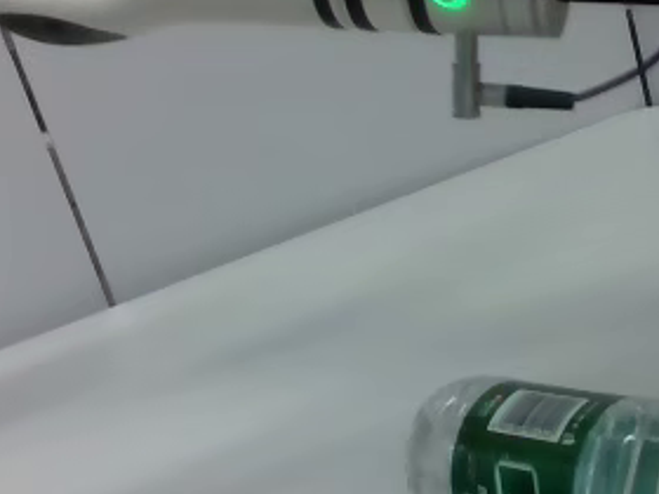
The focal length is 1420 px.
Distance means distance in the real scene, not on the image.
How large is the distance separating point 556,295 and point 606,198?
0.15 meters

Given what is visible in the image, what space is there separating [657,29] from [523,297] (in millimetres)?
330

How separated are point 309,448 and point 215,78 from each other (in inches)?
14.41

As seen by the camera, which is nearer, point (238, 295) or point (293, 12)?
point (293, 12)

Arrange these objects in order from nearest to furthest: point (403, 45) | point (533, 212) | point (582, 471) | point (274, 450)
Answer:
point (582, 471) → point (274, 450) → point (533, 212) → point (403, 45)

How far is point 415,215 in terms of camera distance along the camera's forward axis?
3.110ft

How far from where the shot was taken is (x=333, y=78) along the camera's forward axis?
0.97m

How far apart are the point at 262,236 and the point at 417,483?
0.49 meters

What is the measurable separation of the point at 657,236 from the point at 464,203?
0.19m

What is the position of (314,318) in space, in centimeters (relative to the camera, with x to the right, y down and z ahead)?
(-0.9, 4.1, 81.1)

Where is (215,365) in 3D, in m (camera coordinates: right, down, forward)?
(-0.062, 0.065, 0.788)

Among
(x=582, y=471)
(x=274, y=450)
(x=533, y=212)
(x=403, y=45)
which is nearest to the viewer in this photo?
(x=582, y=471)

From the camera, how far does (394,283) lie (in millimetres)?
829

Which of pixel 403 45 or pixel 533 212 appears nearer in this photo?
pixel 533 212

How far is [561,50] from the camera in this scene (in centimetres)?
101.2

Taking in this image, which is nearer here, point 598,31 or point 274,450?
point 274,450

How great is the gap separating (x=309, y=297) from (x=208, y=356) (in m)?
0.08

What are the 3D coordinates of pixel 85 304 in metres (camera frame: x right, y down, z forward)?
(-0.157, 0.038, 0.954)

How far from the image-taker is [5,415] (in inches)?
31.89

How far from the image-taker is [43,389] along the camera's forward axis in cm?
83.0

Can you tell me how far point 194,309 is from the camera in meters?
0.89

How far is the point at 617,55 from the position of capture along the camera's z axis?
102.6 cm

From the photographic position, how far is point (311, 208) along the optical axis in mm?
989
